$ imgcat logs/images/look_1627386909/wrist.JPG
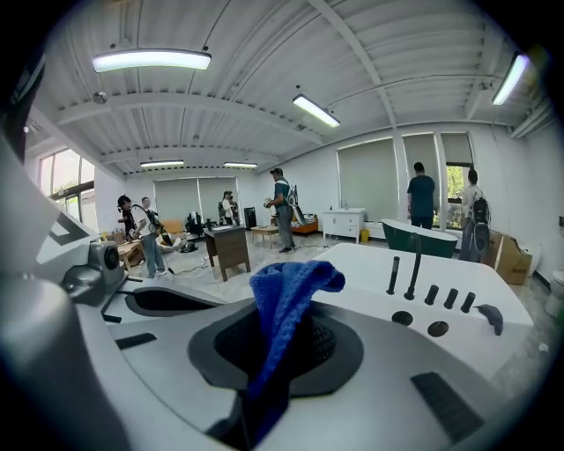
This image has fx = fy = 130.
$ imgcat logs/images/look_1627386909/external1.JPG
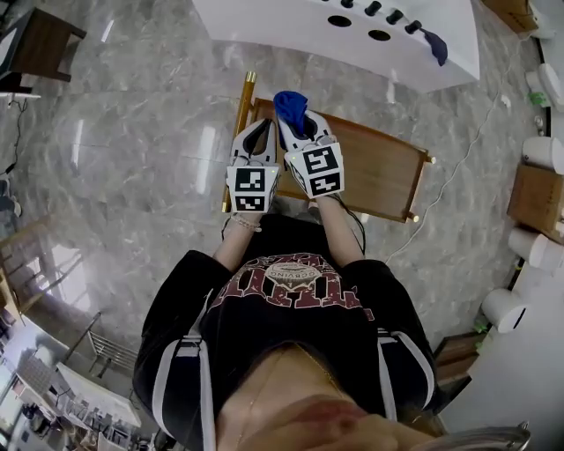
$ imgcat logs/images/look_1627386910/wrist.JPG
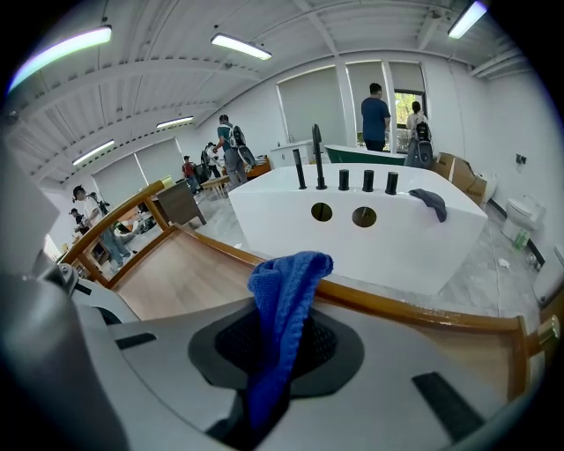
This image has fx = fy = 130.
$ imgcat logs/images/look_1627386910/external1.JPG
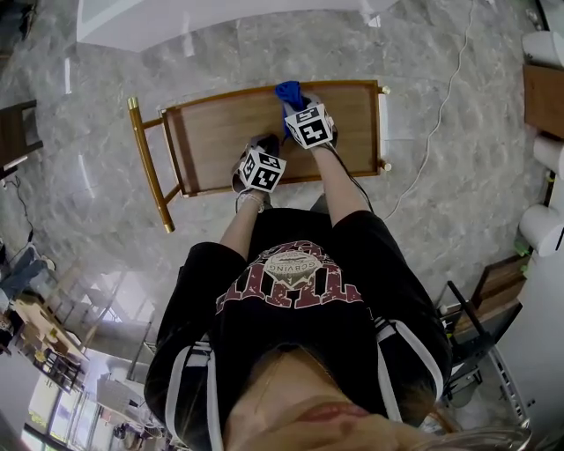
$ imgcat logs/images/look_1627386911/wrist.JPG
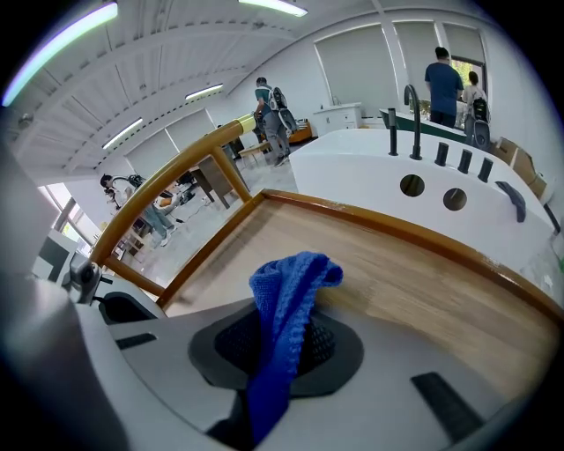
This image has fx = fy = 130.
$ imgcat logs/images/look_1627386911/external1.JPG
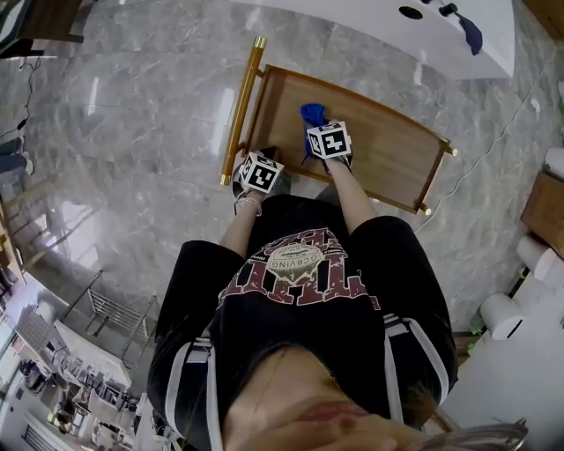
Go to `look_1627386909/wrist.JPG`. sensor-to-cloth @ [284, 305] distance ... 0.07 m.
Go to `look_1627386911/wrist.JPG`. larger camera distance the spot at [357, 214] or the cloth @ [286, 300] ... The spot at [357, 214].
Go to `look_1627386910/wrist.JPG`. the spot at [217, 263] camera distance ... 0.18 m.
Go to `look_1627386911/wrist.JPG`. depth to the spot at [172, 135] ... 3.07 m.
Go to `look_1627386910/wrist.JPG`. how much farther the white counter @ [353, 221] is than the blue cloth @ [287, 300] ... 0.52 m.
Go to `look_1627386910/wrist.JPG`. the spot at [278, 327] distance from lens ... 0.07 m.
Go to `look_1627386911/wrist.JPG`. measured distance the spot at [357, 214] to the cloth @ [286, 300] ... 0.11 m.
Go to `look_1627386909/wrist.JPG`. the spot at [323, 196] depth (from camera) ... 3.95 m.
